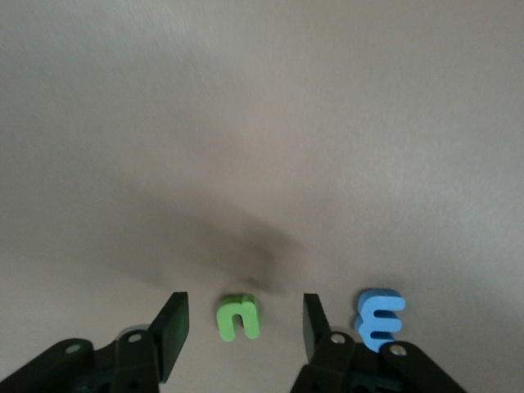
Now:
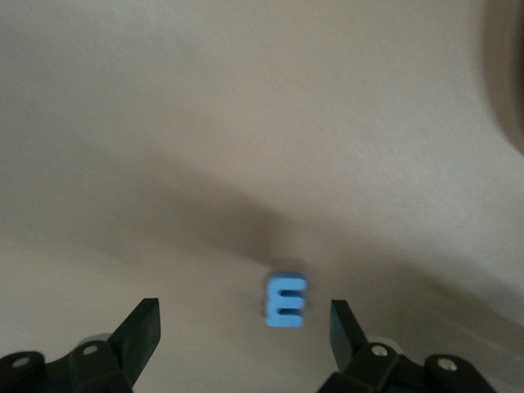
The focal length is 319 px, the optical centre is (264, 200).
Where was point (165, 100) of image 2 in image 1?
[254, 84]
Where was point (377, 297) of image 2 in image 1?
[481, 319]
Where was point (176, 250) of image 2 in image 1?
[252, 258]
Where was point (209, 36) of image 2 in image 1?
[309, 11]
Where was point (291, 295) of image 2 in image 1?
[386, 316]
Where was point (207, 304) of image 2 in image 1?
[283, 322]
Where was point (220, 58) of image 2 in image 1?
[320, 37]
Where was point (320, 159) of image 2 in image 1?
[427, 155]
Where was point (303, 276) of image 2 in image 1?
[397, 292]
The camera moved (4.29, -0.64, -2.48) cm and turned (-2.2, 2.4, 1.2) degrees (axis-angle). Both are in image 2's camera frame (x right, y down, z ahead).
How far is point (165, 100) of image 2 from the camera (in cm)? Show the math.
In image 1: (254, 84)
Lens distortion: small
Corrected for the turn = (254, 84) rotated by (2.2, -2.4, -1.2) degrees = (238, 70)
Shift in x = 238 - 165 = 73 px
Pixels from centre = 238 - 264 = -26 px
Depth = (focal length * move right - pixels from centre * move ahead) / shift = (319 * 4.29 - (-26) * (-2.48)) / 73 = (1368.51 - 64.48) / 73 = 1304.03 / 73 = 17.9 cm
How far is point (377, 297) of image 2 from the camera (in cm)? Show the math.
In image 1: (481, 319)
Lens distortion: small
Corrected for the turn = (481, 319) rotated by (2.2, -2.4, -1.2) degrees = (462, 298)
Shift in x = 462 - 377 = 85 px
Pixels from centre = 462 - 264 = 198 px
Depth = (focal length * move right - pixels from centre * move ahead) / shift = (319 * 4.29 - 198 * (-2.48)) / 85 = (1368.51 - (-491.04)) / 85 = 1859.55 / 85 = 21.9 cm
